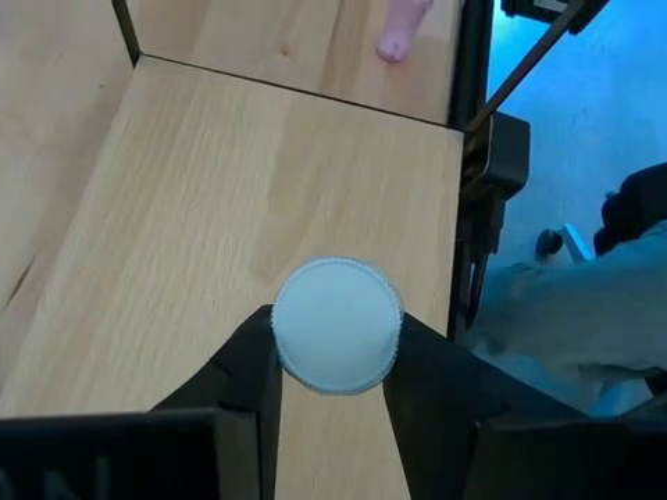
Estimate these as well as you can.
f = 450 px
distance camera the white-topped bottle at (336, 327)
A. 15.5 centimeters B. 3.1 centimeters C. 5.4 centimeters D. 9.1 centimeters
D
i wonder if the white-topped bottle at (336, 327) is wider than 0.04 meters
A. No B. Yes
A
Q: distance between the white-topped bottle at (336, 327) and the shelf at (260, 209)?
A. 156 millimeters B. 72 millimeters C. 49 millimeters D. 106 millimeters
A
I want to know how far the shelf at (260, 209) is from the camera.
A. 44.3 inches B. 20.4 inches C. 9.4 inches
C
